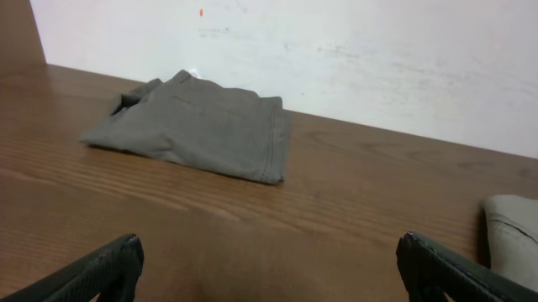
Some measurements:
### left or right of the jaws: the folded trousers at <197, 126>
left

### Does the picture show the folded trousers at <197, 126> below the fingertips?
no

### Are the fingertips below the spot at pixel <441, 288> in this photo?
no

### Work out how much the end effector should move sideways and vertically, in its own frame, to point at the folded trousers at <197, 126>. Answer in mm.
left: 114 and down: 79

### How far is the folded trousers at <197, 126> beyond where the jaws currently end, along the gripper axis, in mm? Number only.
328

